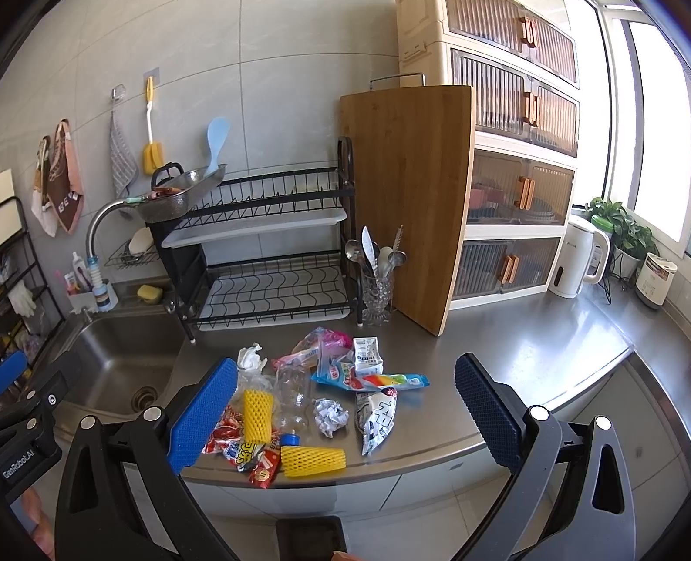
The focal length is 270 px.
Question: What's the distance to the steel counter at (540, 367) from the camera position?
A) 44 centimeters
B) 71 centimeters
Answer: A

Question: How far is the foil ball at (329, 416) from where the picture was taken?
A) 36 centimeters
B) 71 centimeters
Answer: A

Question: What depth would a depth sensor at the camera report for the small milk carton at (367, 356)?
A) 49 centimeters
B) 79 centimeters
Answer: A

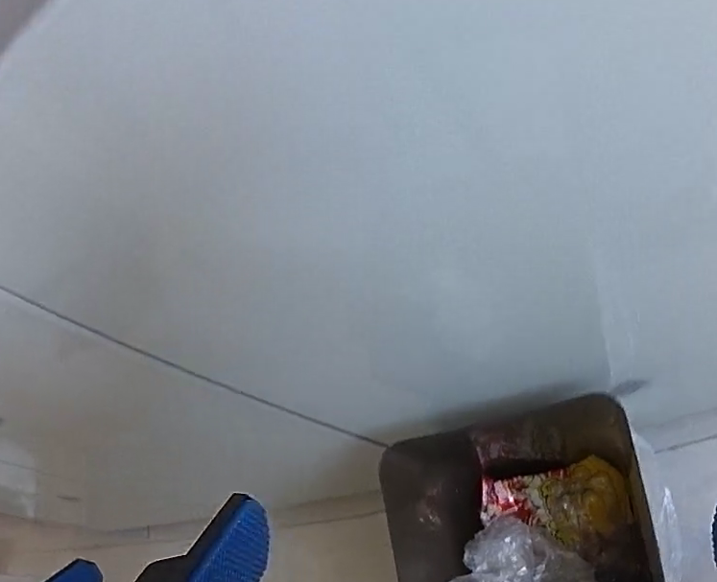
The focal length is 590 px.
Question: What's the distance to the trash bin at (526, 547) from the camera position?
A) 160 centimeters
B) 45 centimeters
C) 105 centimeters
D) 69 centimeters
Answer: B

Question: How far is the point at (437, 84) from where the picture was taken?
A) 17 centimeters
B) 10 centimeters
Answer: A

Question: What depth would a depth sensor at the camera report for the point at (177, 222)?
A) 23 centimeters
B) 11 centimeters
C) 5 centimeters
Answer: A

